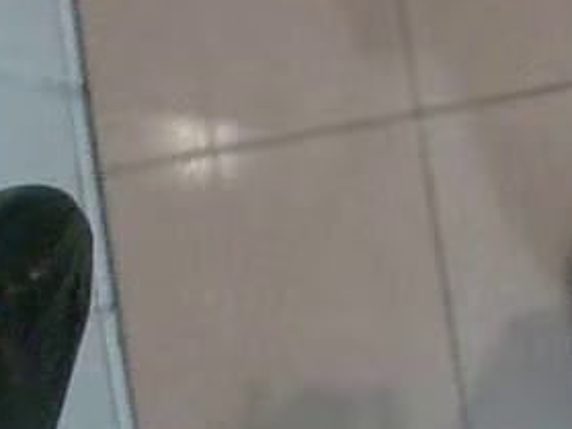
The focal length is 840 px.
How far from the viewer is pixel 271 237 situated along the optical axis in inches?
28.63

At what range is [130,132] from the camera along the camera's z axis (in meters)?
0.781

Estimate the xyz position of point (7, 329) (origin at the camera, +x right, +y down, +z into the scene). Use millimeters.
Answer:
(-25, 10, 75)

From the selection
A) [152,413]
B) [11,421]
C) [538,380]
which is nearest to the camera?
[11,421]

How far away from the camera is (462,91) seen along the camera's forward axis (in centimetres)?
66.0

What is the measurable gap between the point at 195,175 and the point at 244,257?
3.45 inches

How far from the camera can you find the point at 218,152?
0.744m

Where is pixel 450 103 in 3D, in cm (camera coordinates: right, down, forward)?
(13.2, -8.9, 66.4)

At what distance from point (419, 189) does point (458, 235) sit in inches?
1.89

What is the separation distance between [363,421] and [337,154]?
0.739ft

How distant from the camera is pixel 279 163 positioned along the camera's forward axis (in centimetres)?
72.2

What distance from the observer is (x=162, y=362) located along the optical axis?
77.6cm

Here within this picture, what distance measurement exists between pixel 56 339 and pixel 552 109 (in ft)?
1.972

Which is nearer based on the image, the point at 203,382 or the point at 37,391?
the point at 37,391

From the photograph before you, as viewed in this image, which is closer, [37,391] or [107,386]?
[37,391]

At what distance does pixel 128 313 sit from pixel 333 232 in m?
0.217

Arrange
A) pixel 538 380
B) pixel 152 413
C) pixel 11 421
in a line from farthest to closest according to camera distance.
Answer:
pixel 152 413, pixel 538 380, pixel 11 421

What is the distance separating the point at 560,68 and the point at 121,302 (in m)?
0.440

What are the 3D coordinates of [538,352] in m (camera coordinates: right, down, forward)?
(0.197, 0.107, 0.648)

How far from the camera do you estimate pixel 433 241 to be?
0.673 m

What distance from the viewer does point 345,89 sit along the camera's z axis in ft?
2.282

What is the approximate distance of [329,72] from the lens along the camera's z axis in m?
0.701
